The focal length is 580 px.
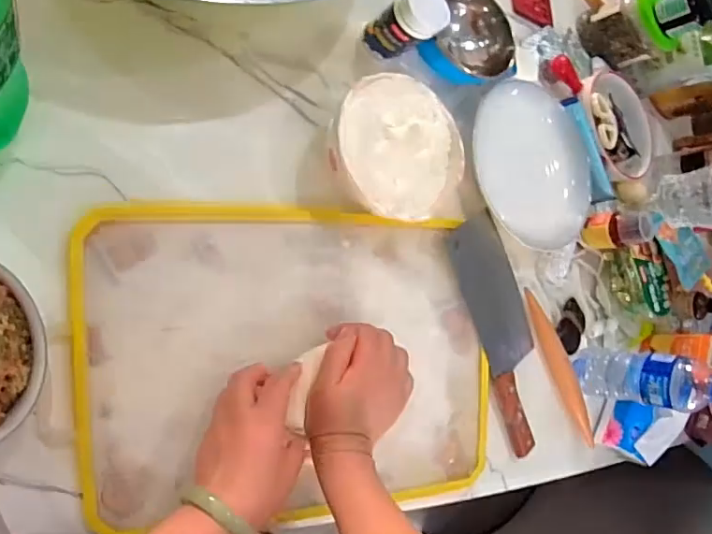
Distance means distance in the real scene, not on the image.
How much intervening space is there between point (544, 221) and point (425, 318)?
21.5 cm

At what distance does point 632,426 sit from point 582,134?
39.5cm

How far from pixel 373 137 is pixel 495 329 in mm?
267

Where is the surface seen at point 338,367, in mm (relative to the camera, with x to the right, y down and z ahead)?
(-14, 83, 472)

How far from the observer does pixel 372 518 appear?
398 millimetres

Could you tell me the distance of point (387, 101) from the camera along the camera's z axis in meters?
0.523

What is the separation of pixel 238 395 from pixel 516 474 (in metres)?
0.421

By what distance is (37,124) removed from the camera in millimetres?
431

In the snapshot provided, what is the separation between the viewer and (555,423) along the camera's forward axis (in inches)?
27.50

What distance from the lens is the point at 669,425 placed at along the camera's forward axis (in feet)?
2.322

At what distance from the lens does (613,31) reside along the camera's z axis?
30.72 inches

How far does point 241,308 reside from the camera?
1.676 ft

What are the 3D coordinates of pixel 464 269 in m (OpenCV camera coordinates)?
(0.119, 0.001, 0.620)

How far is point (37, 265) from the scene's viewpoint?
0.422 m

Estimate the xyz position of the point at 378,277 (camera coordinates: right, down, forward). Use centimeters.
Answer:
(2.3, 1.0, 57.7)

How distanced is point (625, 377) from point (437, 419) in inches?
10.19

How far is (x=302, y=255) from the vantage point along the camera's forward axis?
1.774 feet
